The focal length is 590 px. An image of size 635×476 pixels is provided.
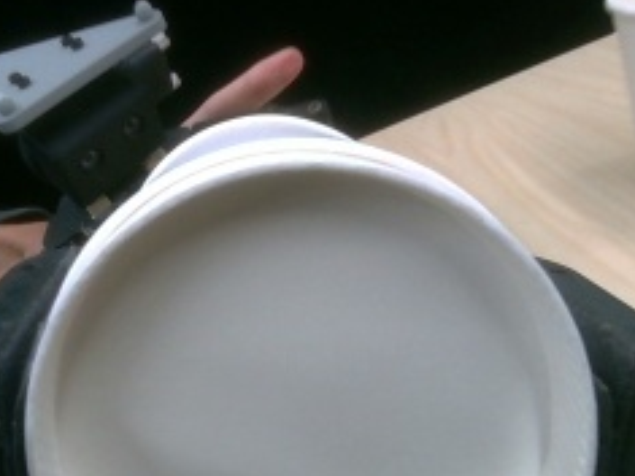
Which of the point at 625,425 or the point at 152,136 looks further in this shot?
the point at 152,136

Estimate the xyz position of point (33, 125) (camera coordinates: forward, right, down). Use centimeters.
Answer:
(17.0, -8.7, -3.5)

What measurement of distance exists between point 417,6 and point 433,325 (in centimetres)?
83.9

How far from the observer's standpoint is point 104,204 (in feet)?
0.638

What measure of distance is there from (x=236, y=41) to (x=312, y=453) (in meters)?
0.814

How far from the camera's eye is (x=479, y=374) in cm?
7.6

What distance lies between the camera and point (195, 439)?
0.071 meters

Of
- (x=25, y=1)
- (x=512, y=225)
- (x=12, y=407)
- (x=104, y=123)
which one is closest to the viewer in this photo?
(x=12, y=407)

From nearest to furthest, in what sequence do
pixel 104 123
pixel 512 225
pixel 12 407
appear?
pixel 12 407 < pixel 104 123 < pixel 512 225

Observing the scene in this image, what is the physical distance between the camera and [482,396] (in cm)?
7.7

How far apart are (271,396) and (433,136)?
16.77 inches

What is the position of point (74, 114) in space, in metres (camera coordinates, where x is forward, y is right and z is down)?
(0.175, -0.076, -0.039)

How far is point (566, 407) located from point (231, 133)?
63 millimetres

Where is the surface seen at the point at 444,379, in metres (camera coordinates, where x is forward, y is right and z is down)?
(0.076, 0.015, 0.018)

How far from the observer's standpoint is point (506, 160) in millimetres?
425

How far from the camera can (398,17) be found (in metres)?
0.840

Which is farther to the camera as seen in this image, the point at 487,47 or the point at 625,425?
the point at 487,47

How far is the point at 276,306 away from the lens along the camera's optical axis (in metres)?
0.072

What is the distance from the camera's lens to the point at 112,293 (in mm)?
67

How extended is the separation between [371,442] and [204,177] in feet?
0.127

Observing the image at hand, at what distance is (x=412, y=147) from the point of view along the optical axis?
18.59 inches

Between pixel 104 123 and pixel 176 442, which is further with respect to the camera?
pixel 104 123

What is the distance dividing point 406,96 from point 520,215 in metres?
0.557
